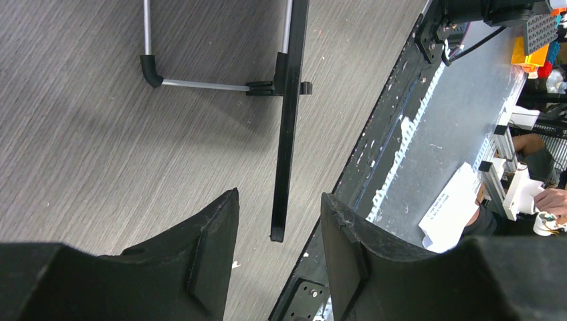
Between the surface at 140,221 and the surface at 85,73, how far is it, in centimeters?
12.9 centimeters
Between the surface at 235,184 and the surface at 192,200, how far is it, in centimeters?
4.9 centimeters
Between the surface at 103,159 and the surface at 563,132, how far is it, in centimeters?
424.5 centimeters
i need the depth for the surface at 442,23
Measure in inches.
19.0 inches
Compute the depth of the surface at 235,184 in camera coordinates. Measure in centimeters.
31.4 centimeters
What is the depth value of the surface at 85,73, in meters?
0.211 meters
